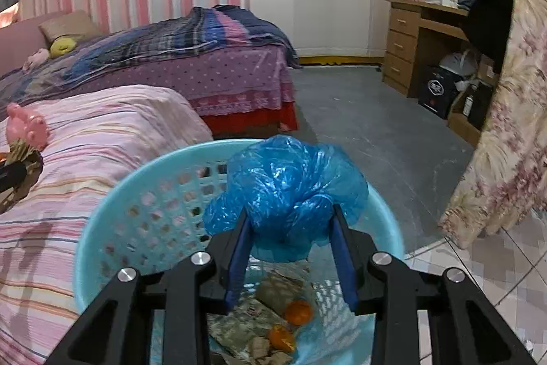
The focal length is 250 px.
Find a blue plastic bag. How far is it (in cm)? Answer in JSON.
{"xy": [287, 184], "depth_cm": 11.2}
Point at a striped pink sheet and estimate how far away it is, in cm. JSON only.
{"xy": [103, 154], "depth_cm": 25.4}
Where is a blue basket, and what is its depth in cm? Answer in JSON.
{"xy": [148, 224], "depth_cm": 22.5}
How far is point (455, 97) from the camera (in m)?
1.378
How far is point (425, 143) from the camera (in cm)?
122.8
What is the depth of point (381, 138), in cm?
126.1
